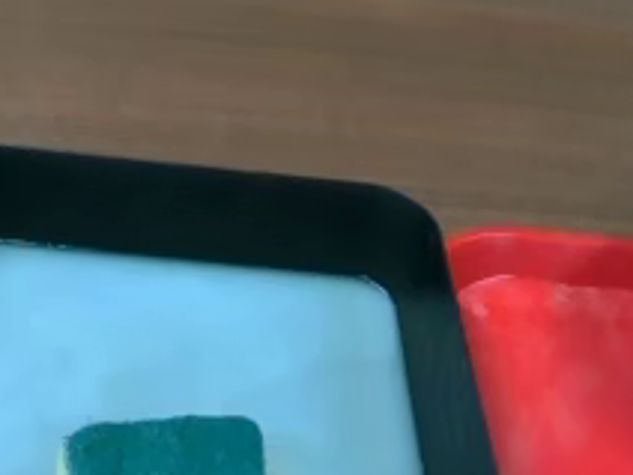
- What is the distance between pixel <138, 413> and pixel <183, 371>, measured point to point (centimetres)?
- 2.3 cm
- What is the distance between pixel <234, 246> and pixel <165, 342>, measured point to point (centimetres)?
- 4.9 cm
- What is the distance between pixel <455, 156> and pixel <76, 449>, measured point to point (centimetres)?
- 25.4 cm
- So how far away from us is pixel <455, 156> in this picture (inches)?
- 18.0 in
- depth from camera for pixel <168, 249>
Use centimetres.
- 36.2 cm
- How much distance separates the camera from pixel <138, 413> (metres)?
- 0.307 m
